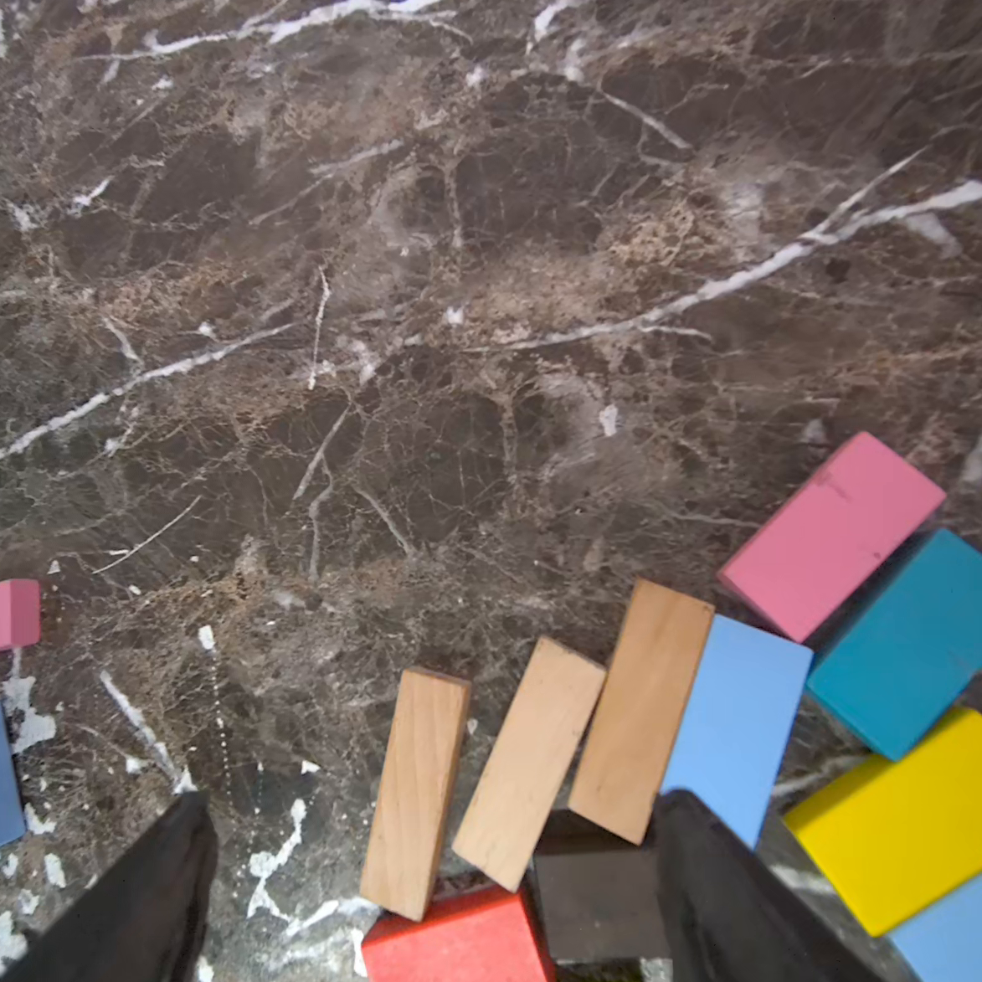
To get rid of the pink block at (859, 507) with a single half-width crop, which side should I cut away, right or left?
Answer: right
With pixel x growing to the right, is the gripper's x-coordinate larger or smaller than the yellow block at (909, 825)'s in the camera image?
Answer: smaller
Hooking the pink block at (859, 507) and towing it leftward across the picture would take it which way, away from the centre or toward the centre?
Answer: toward the centre
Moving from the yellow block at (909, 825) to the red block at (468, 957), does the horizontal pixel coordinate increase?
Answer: no
